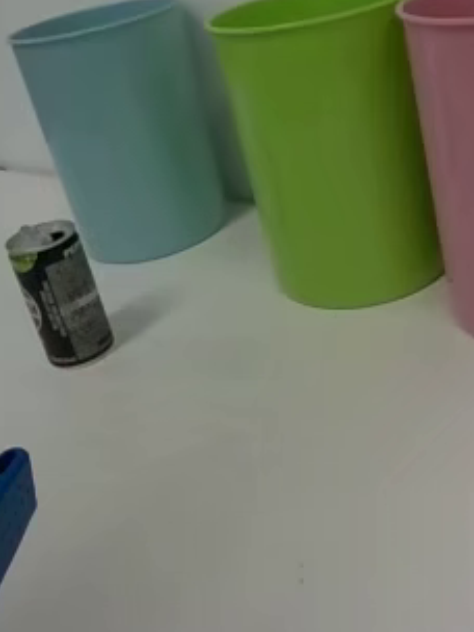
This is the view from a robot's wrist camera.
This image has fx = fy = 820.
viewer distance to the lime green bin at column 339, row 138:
21 in
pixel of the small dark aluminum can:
column 59, row 294
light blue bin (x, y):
column 121, row 125
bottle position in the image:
can't see any bottle
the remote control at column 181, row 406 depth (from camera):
not visible
